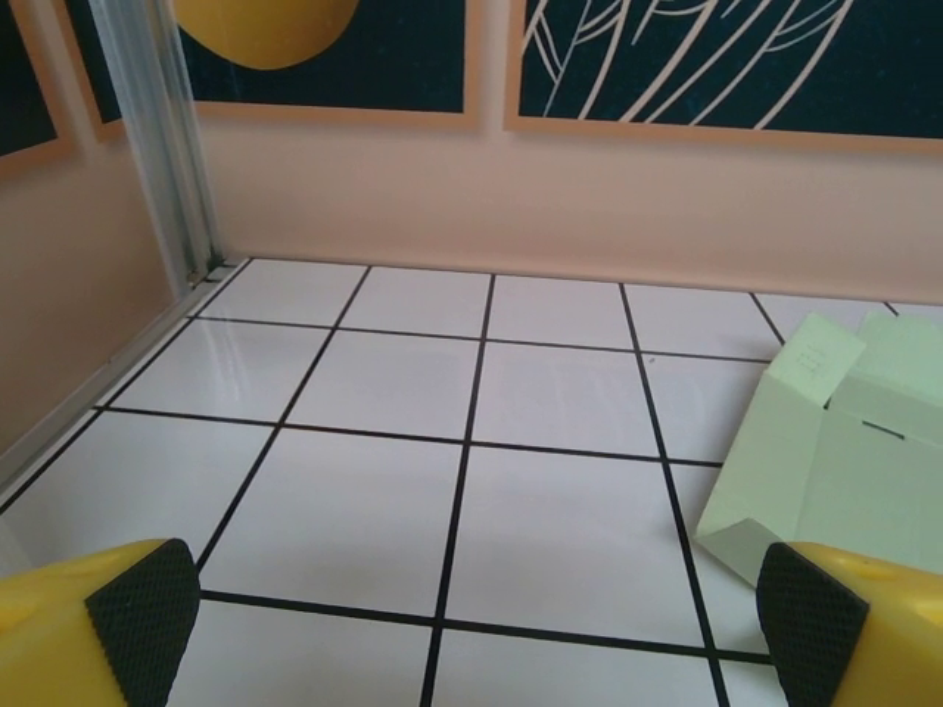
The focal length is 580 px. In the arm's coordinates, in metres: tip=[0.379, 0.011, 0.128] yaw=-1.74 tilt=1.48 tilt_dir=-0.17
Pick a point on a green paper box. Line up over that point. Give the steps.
Green paper box: at (836, 452)
Going straight down, the gripper lands: below the picture
Offset right in the picture ≈ 0.192 m
Offset up in the picture ≈ 0.168 m
Picture right, in the arm's axes = (cos(yaw), sin(yaw)) = (cos(-1.74), sin(-1.74)) = (-0.168, -0.986)
Picture up, in the arm's axes = (-sin(yaw), cos(yaw)) = (0.986, -0.168)
Move = offset right × picture right + offset up × picture up = 0.192 × (-0.168, -0.986) + 0.168 × (0.986, -0.168) = (0.133, -0.218) m
Goal = tip + move = (0.379, 0.011) + (0.133, -0.218) = (0.512, -0.207) m
Distance to move = √(0.133² + (-0.218)²) = 0.255 m
Already lined up (within 0.02 m)? 0.255 ≥ 0.02, so no
